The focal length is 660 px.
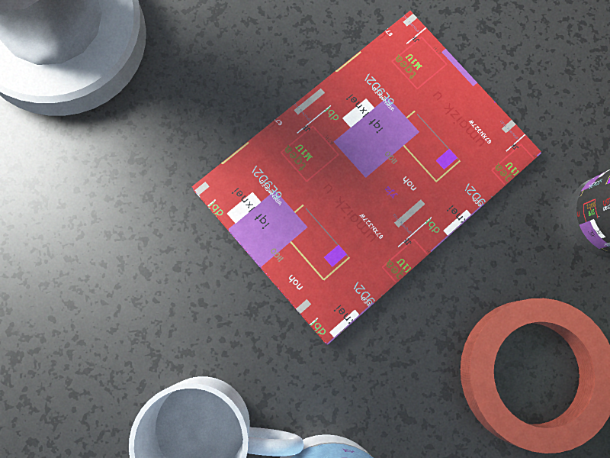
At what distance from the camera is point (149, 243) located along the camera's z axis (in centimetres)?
50.3

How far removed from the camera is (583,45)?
557mm

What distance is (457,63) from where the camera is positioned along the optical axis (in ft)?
1.758

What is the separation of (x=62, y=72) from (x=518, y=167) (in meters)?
0.356

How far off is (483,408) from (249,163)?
25.0 centimetres

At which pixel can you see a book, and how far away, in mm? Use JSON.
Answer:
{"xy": [366, 175], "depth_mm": 514}

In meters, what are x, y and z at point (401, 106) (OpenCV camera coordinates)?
(0.077, -0.097, 0.526)

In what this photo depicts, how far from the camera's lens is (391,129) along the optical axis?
1.713ft

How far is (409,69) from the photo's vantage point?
0.532 m

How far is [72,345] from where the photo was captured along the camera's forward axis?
0.486m

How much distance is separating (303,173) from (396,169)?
2.90 inches

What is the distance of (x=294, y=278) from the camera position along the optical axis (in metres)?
0.496

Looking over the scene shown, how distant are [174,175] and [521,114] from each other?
285mm

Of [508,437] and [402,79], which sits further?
[402,79]

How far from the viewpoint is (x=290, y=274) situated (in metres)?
0.497

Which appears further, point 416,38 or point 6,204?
point 416,38

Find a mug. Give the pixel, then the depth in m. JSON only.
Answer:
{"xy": [203, 425], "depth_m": 0.479}

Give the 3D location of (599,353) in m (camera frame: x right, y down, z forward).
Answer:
(0.218, 0.092, 0.488)

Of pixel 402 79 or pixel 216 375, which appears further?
pixel 402 79
